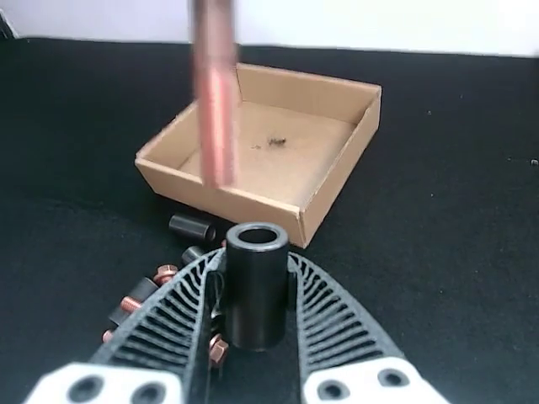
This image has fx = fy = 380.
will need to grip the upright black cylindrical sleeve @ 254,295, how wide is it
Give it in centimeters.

2.0 centimeters or so.

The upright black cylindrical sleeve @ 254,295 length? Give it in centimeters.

Around 4.2 centimeters long.

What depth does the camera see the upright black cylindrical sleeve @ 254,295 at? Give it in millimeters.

Its depth is about 118 millimeters.

